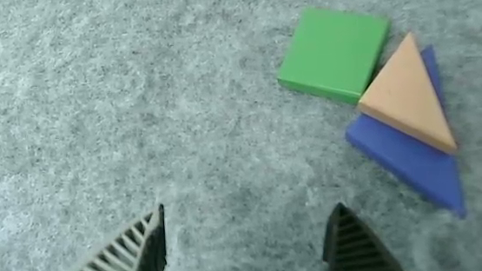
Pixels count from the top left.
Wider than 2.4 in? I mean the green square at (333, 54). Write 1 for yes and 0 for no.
0
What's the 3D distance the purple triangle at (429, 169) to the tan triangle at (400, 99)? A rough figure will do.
My estimate is 1 in.
